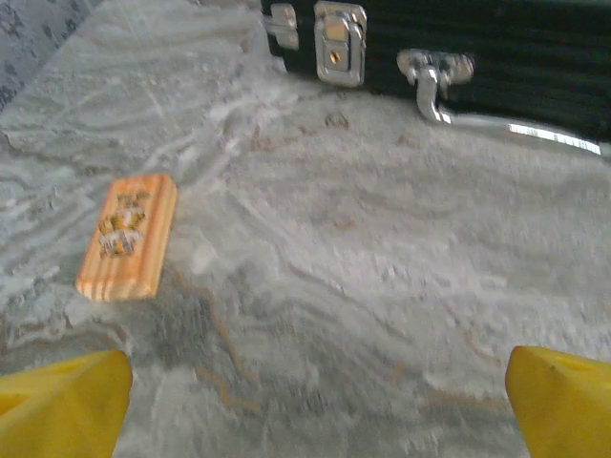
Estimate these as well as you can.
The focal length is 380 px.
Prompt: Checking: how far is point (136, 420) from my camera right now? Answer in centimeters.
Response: 13.2 centimeters

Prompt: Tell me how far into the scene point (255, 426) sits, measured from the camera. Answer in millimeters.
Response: 127 millimeters

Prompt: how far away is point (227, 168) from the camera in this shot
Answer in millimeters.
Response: 202 millimeters

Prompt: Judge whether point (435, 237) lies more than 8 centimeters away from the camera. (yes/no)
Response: yes

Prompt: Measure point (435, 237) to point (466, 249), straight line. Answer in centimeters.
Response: 1.3 centimeters

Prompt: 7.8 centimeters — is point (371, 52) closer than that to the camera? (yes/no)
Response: no

